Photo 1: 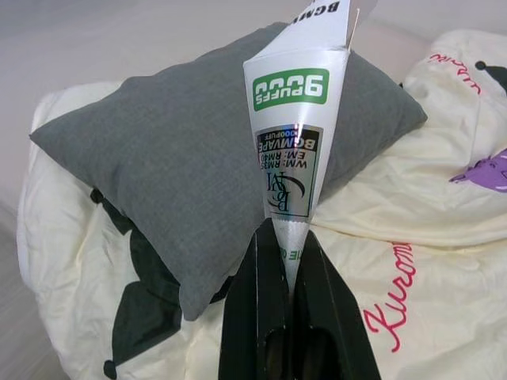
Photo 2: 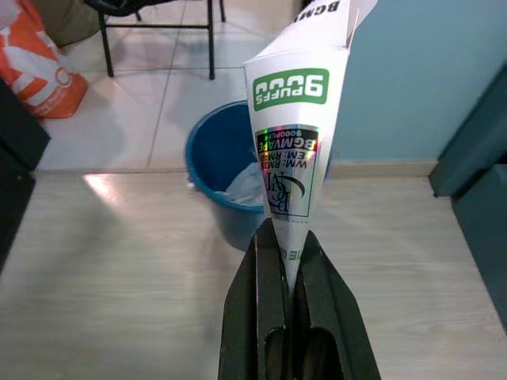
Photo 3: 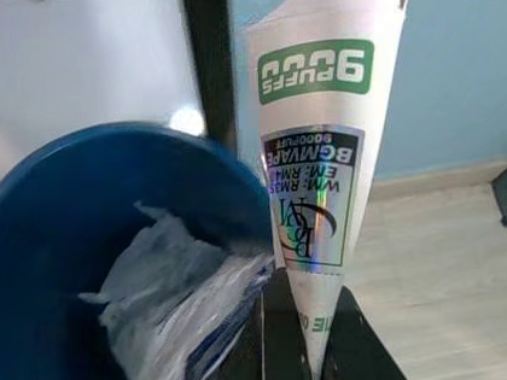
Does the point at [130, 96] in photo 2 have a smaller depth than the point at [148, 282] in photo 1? nope
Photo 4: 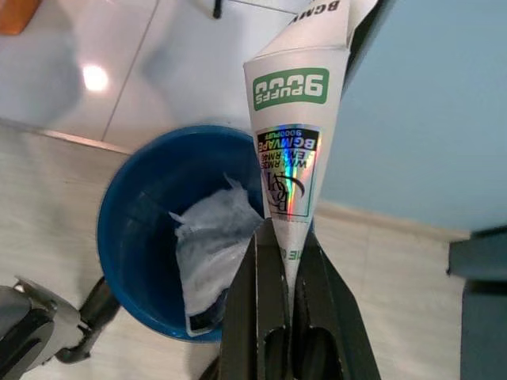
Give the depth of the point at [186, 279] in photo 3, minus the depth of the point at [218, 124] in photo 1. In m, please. 0.299 m
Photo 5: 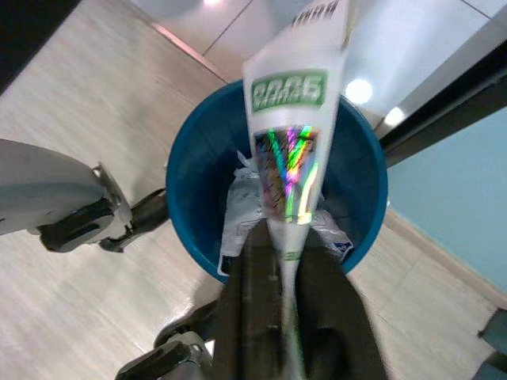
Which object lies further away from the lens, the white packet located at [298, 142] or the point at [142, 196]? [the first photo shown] the point at [142, 196]
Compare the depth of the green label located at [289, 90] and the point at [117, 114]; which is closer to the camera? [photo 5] the green label located at [289, 90]
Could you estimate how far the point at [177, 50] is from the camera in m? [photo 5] 0.754 m
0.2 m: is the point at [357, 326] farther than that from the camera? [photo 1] nope
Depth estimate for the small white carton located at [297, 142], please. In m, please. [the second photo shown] 0.073 m
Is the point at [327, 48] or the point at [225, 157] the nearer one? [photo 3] the point at [327, 48]
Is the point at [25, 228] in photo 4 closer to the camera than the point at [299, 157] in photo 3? nope
